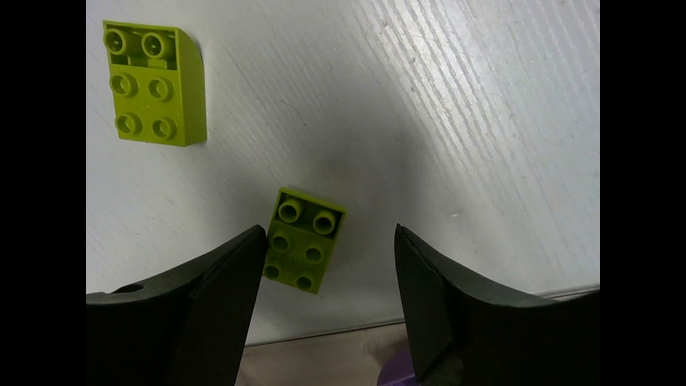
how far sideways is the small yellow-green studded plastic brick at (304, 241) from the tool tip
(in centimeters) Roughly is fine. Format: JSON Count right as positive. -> {"right_cm": -1}
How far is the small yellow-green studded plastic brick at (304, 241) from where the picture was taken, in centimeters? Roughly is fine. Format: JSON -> {"estimate_cm": 14}
